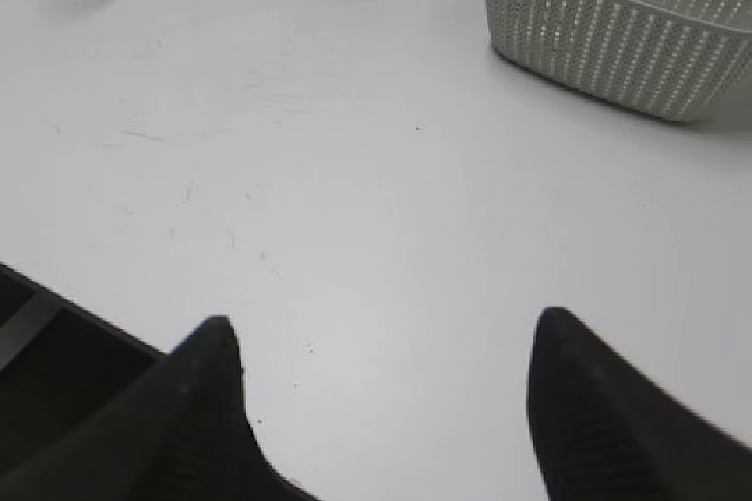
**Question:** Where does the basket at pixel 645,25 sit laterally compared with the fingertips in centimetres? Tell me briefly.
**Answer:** 16.5 cm to the right, roughly.

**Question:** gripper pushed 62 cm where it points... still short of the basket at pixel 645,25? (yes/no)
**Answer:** No

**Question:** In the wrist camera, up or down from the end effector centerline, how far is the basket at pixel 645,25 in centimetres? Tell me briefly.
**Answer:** Shift 0.7 cm up to line up.

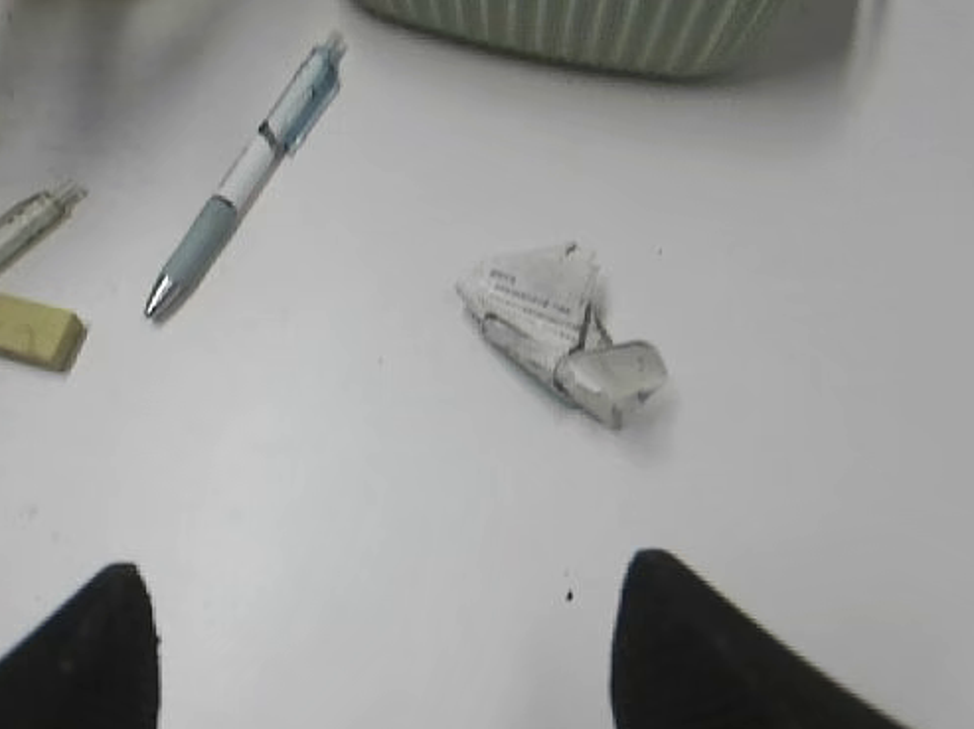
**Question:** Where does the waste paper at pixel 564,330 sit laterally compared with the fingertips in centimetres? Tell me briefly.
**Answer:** 6.4 cm to the right, roughly.

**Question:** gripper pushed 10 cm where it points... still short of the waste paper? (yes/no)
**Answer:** Yes

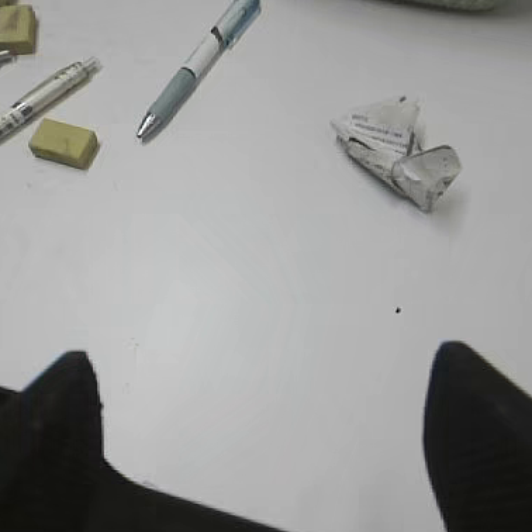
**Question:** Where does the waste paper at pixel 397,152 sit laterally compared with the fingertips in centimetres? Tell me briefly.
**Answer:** 7.8 cm to the right, roughly.

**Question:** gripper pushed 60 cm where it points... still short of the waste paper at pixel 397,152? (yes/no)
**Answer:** No

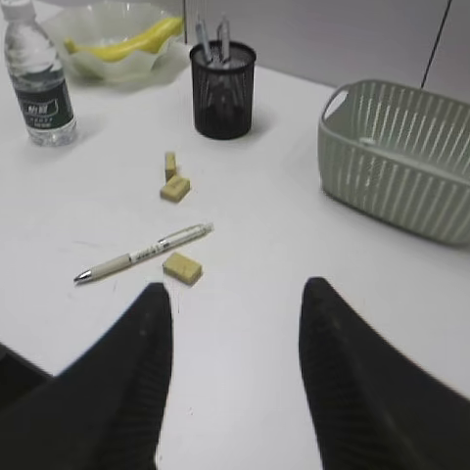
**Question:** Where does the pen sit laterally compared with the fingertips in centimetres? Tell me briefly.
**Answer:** 8.4 cm to the left, roughly.

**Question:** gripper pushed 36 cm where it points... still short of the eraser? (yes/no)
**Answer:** No

